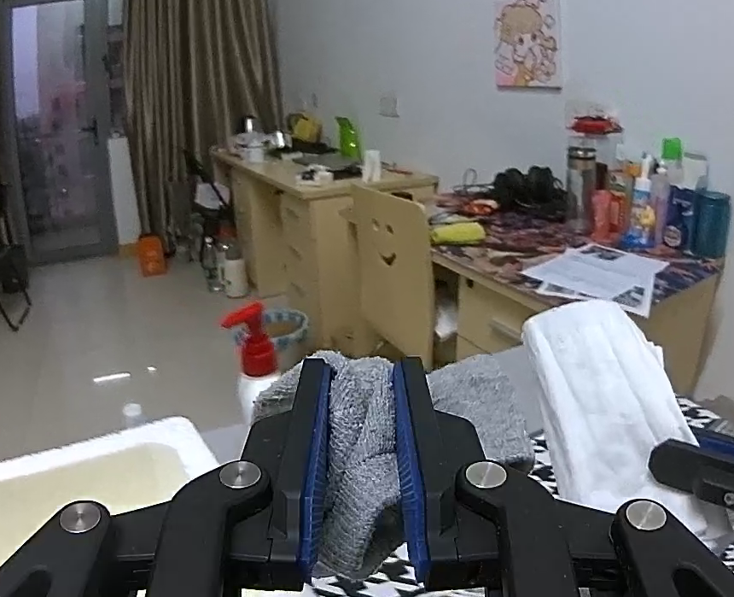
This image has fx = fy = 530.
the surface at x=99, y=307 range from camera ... 9 ft
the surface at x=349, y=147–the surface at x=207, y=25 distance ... 5 ft
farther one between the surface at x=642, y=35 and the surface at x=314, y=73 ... the surface at x=314, y=73
